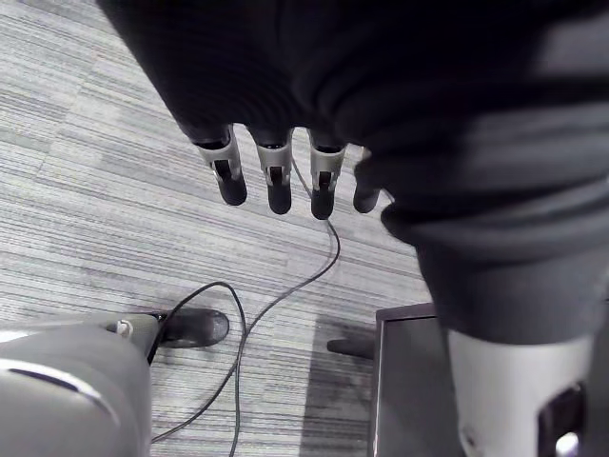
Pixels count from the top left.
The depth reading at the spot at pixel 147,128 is 0.59 m.
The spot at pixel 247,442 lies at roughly 0.49 m from the camera.
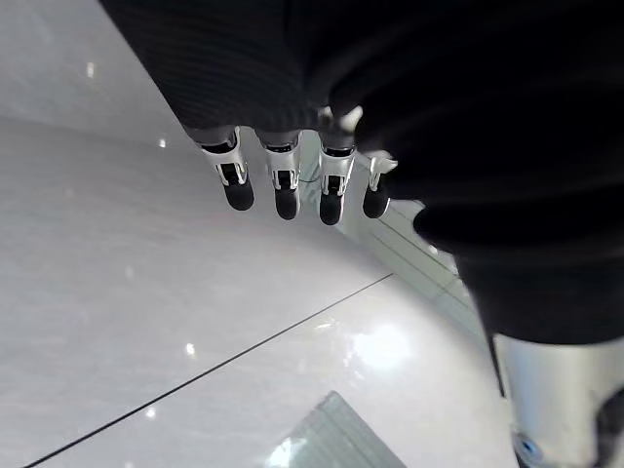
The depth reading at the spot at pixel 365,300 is 1.02 m.
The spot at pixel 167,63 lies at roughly 0.06 m from the camera.
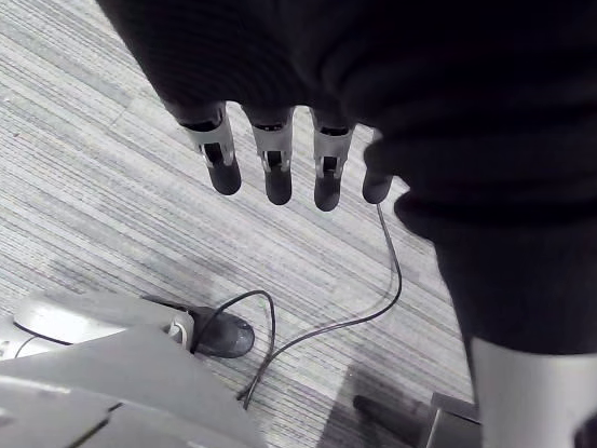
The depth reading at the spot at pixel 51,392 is 0.13 m.
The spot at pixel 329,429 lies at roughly 0.52 m from the camera.
